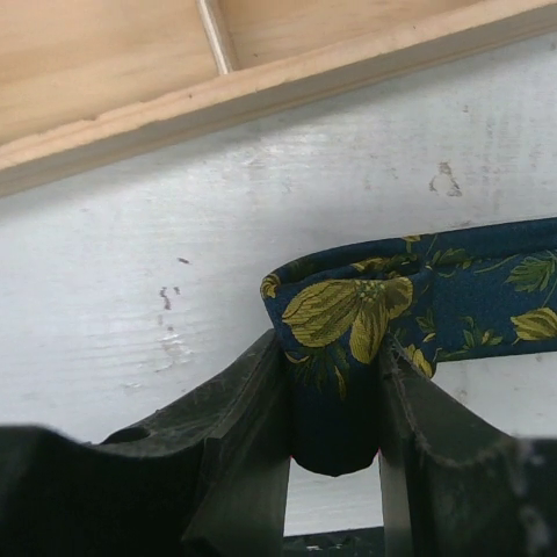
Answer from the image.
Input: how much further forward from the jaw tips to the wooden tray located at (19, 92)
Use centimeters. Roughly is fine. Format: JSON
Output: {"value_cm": 7}
